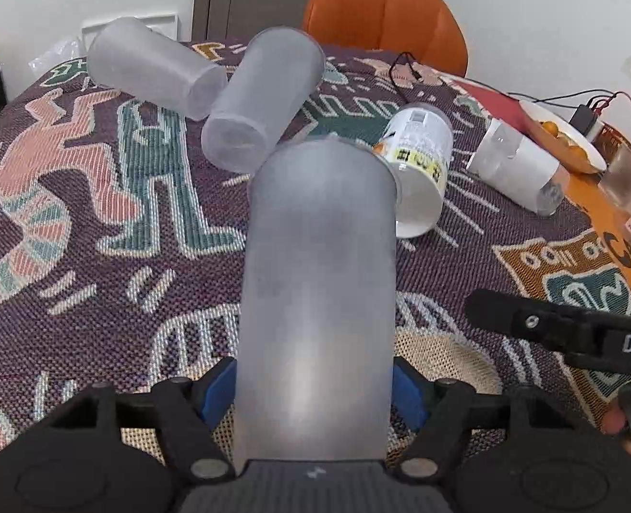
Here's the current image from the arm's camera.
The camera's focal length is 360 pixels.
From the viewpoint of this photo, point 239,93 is 9.7 inches away.
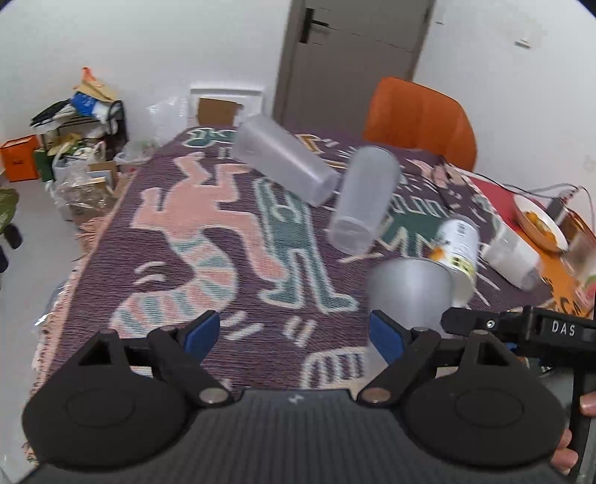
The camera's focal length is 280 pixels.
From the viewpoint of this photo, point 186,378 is 2.5 inches away.
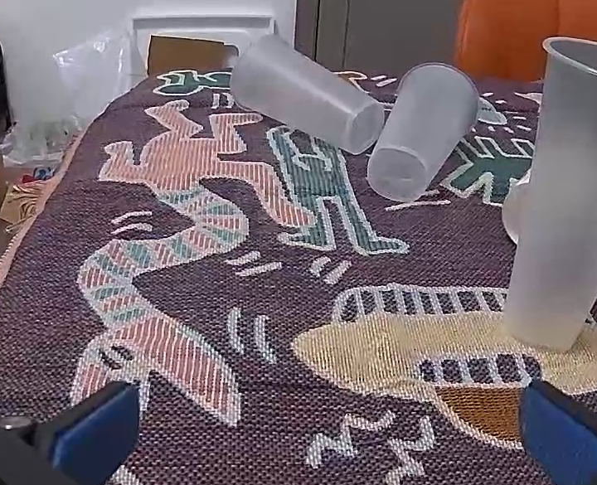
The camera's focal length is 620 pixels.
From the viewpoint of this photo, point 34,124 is 73.0 inches away.
